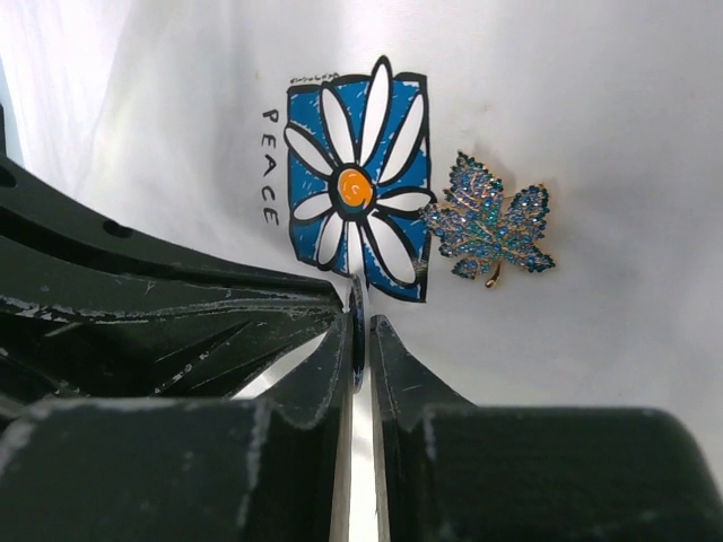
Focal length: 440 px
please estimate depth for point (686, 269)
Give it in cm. It's 10.1 centimetres away.
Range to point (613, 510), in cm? About 3.0 centimetres.
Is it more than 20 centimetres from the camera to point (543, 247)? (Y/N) N.
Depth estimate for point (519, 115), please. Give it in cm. Roughly 11.9 centimetres from the viewpoint.
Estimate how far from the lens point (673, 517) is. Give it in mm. Roughly 29 millimetres.
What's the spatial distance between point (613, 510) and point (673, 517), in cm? Somewhere around 0.4 centimetres.
